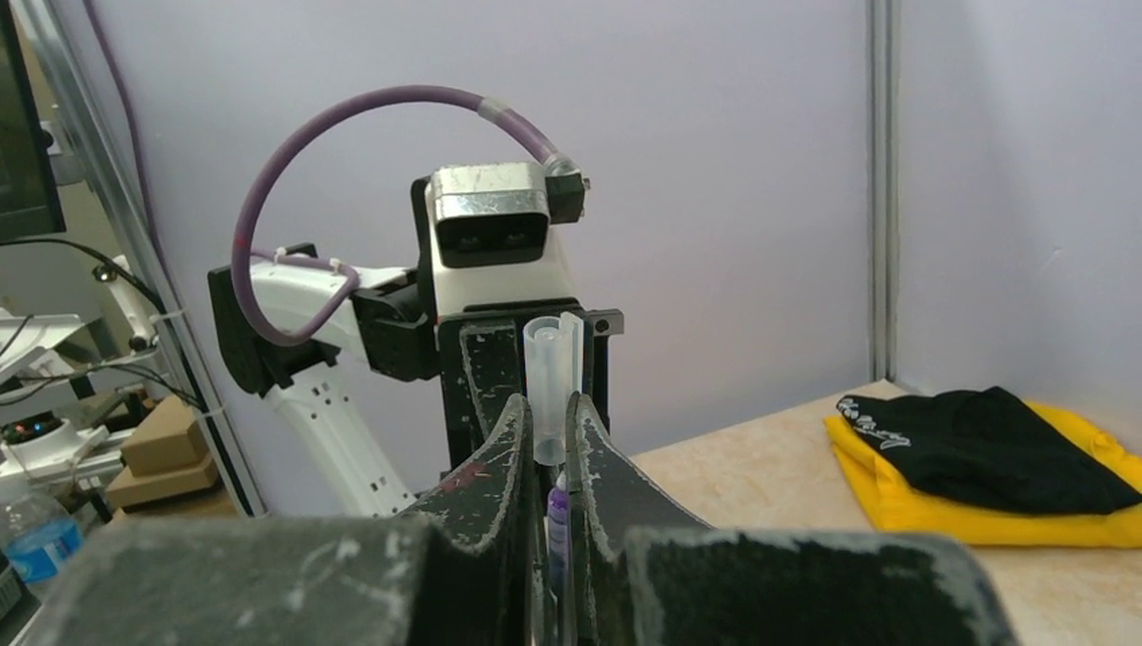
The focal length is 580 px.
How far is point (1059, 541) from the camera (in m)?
0.581
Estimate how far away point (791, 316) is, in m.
0.946
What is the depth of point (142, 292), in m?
0.700
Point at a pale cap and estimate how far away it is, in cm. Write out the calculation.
Location: (544, 378)
Opposite edges: (528, 390), (581, 390)
Apparent size = 581 - 528 = 53 px
Physical size ≈ 1.3 cm
Depth = focal length * physical size / apparent size = 580 * 1.3 / 53 = 14.2 cm
